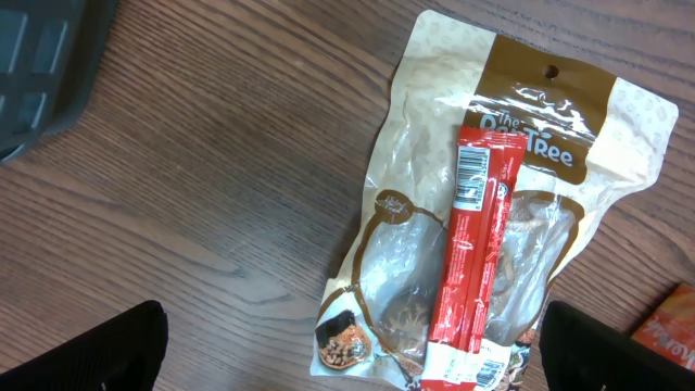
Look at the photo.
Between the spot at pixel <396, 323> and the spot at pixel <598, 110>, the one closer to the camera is the spot at pixel <598, 110>.
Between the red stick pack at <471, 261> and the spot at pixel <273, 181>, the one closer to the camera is the red stick pack at <471, 261>.
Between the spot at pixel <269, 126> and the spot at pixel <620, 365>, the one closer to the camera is the spot at pixel <620, 365>.
